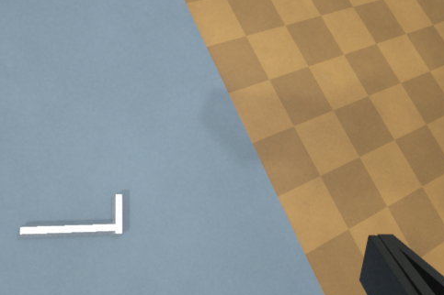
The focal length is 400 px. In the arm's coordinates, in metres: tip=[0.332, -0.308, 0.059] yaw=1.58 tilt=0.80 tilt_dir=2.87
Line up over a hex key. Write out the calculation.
Hex key: pixel (80, 227)
Spot straight below the gripper: (95, 266)
Error right in the image ≈ -0.010 m
Error up in the image ≈ 0.018 m
Image right, in the arm's axes = (cos(yaw), sin(yaw)) = (cos(1.58), sin(1.58)) = (-0.009, 1.000)
Image up, in the arm's axes = (-sin(yaw), cos(yaw)) = (-1.000, -0.009)
Move = error right × image right + error up × image up = -0.010 × (-0.009, 1.000) + 0.018 × (-1.000, -0.009) = (-0.018, -0.010) m
Target = tip + move = (0.332, -0.308) + (-0.018, -0.010) = (0.314, -0.318) m
Distance to move = √((-0.018)² + (-0.010)²) = 0.021 m
Lined up already (within 0.02 m)? 0.021 ≥ 0.02, so no
